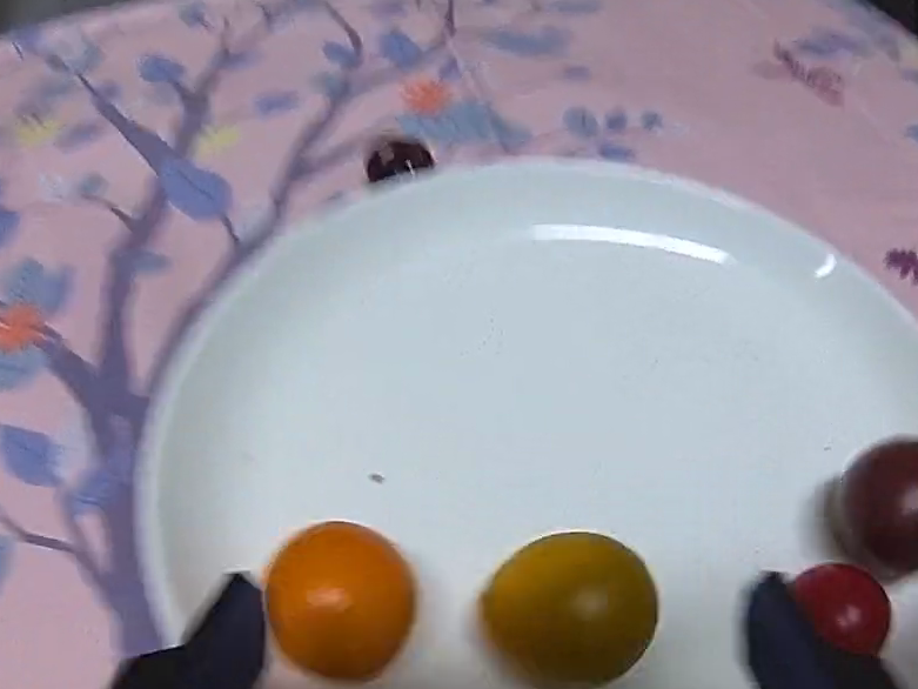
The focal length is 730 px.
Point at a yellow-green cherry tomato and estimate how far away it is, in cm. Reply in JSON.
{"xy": [570, 609], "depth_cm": 15.4}
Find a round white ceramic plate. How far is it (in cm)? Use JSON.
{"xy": [574, 354], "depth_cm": 24.8}
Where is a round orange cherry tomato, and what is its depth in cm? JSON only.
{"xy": [341, 601], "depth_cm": 14.9}
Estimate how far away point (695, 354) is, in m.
0.251
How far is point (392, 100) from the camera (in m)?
0.344
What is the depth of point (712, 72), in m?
0.408
